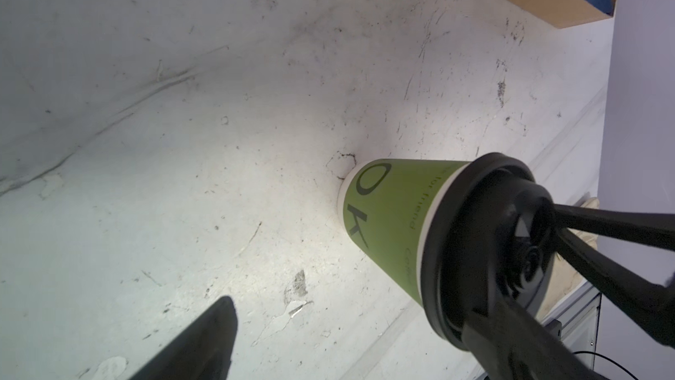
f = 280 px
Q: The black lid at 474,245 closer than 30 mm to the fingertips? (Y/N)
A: N
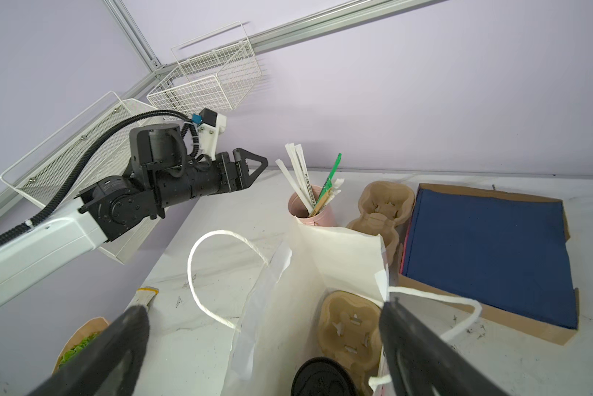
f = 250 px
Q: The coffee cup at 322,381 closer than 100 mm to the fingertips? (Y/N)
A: N
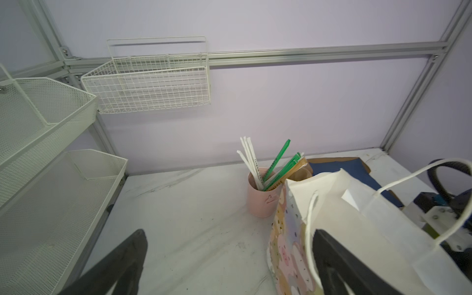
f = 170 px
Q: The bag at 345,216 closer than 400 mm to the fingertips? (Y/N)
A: Y
